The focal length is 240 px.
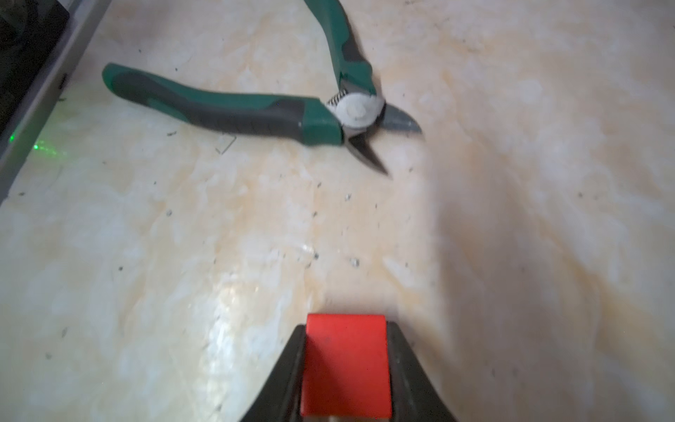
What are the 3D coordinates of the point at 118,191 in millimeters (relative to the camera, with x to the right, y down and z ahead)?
(-120, -7, 127)

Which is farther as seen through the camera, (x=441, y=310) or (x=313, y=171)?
(x=313, y=171)

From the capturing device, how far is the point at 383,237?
116 millimetres

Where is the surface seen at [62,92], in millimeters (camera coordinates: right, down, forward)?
(-179, -68, 152)

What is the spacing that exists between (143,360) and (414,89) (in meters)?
0.189

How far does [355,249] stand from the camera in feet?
0.375

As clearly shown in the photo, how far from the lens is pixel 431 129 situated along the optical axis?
5.45 inches

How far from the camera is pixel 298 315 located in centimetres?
10.4

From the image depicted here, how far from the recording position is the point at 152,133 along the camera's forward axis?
0.140 metres

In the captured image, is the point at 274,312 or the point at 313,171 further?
the point at 313,171

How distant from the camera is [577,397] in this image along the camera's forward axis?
0.093 meters

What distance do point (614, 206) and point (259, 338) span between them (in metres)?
0.184

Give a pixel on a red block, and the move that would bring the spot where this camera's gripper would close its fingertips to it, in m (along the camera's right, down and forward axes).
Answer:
(345,361), offset (0.002, -0.003, -0.018)

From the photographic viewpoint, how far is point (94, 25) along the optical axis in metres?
0.175

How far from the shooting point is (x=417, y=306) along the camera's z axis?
10.5cm

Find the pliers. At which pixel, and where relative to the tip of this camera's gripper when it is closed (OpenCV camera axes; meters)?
[226,109], offset (-0.060, -0.098, 0.029)

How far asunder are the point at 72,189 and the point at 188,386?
11.8 centimetres

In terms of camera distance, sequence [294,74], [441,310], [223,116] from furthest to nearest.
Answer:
[294,74]
[223,116]
[441,310]

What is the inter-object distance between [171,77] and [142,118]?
0.033 m
